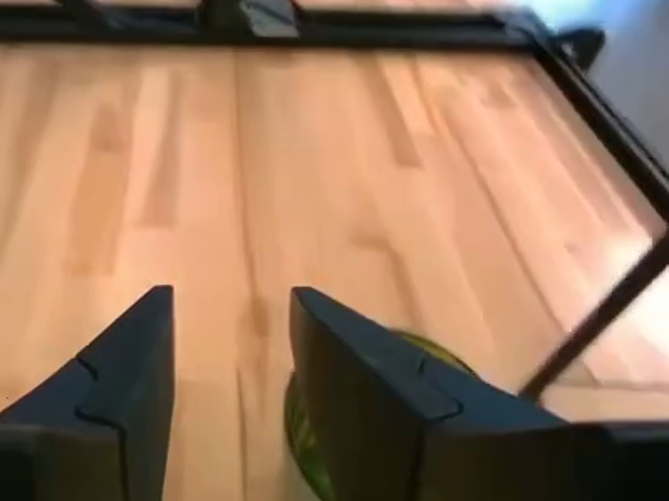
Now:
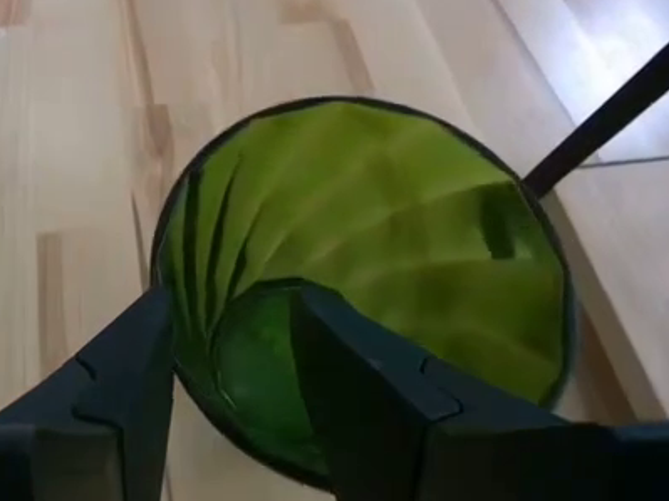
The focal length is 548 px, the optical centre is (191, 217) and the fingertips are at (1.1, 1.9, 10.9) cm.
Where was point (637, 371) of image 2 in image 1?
out of view
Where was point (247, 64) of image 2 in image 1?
[325, 275]
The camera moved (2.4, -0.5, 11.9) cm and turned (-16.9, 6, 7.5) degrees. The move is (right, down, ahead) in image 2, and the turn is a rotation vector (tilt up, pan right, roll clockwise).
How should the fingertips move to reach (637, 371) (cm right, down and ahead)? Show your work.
Match in image 1: out of view, so can't triangulate
Depth by eye ≈ 18.1 cm
Right of the camera ≈ 15.0 cm
Down from the camera ≈ 5.2 cm
From the fingertips = (right, down, depth) − fingertips = (15.0, 5.2, 18.1) − (1.1, 1.9, 10.9) = (13.9, 3.3, 7.2) cm
Is that point where the fingertips would close? no
